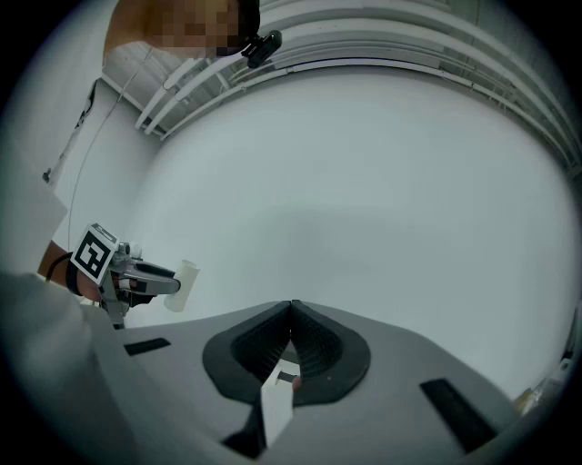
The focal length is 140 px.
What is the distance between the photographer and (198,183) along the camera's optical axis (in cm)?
59.4

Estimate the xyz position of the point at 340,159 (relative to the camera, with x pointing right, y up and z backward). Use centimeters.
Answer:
(15.1, 22.9, -38.9)

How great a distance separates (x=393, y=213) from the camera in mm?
301

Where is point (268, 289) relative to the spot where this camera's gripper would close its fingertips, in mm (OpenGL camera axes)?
(-57, -101, -243)

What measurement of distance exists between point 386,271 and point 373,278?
0.037 meters

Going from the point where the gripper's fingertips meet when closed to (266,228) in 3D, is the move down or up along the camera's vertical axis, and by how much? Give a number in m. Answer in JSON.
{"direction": "up", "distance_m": 0.063}

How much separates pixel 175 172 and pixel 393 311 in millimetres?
1331

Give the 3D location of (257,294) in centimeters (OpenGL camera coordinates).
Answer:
(-9.6, -17.4, -35.4)

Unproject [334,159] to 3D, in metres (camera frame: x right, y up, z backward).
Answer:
(0.132, 0.231, -0.396)

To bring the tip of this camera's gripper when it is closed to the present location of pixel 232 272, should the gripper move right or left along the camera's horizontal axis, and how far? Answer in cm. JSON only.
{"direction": "left", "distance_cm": 18.0}

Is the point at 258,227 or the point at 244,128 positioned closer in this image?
the point at 258,227

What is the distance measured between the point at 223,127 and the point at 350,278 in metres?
1.073

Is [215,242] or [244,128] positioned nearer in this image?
[215,242]

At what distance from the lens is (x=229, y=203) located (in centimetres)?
48.0

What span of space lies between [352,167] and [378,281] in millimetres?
323

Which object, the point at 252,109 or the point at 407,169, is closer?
the point at 407,169

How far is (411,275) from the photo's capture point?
0.250m

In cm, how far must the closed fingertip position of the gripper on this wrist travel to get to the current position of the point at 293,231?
27.2

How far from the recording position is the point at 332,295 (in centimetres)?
29.8

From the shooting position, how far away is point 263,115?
605 millimetres

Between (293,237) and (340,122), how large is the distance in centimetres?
48.7

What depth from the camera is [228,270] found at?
0.405 metres

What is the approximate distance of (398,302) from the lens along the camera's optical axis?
0.800 feet

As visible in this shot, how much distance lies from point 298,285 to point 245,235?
222mm

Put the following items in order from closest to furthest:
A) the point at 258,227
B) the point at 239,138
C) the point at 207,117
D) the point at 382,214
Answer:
the point at 382,214
the point at 258,227
the point at 239,138
the point at 207,117

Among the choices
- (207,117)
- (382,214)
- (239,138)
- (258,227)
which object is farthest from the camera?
(207,117)

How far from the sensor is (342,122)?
1.419ft
